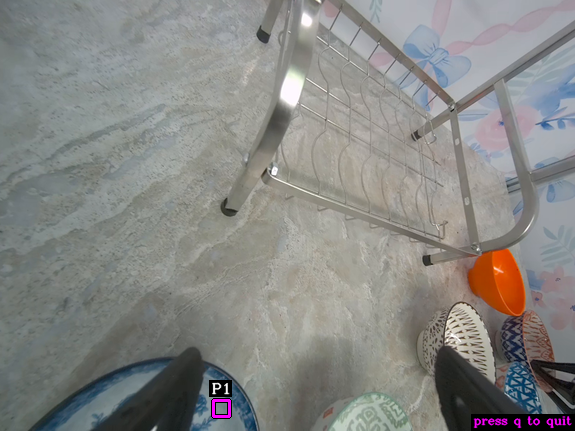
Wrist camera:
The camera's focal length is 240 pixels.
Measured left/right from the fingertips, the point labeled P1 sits 75 mm left.
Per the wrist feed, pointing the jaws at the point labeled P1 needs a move down.
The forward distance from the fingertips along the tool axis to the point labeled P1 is 41 mm.
